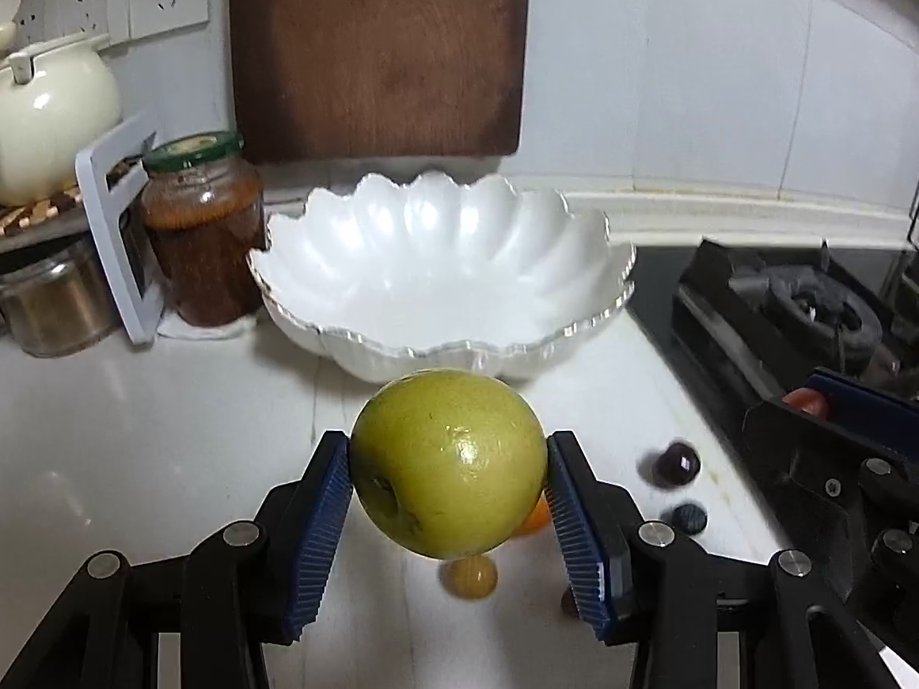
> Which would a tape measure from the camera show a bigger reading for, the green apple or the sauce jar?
The sauce jar
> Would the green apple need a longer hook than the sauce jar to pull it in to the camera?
No
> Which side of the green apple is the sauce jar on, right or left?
Left
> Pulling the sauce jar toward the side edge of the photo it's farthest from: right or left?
Right
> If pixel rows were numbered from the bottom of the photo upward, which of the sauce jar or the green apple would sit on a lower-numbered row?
The green apple
